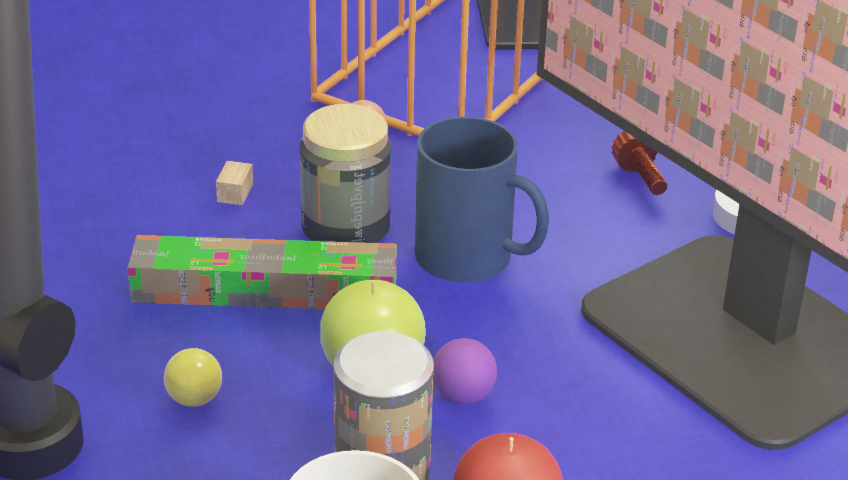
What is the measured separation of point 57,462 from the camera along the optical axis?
1.215m

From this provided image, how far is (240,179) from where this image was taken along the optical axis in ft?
4.891

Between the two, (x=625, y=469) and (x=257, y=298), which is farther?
(x=257, y=298)

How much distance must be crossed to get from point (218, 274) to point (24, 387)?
0.224 m

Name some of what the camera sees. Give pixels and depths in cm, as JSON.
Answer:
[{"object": "block", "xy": [234, 182], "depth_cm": 148.7}, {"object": "box", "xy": [252, 270], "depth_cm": 136.1}]

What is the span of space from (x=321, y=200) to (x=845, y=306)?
1.420 feet

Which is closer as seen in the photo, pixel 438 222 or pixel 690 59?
pixel 690 59

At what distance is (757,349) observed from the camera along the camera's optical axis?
1.337m

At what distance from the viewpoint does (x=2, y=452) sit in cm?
119.9

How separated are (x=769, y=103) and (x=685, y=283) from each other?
0.706ft

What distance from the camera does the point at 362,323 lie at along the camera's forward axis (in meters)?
1.265

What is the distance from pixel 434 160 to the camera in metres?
1.361

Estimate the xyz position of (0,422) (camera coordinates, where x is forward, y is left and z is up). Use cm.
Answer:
(120.9, 29.5, -12.7)

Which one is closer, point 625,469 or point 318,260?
point 625,469

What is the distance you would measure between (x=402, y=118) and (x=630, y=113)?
309 millimetres

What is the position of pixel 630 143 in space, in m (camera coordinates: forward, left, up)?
(1.531, -0.182, 0.085)

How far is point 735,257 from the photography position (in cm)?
134.2

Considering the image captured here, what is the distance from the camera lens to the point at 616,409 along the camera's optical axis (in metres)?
1.292
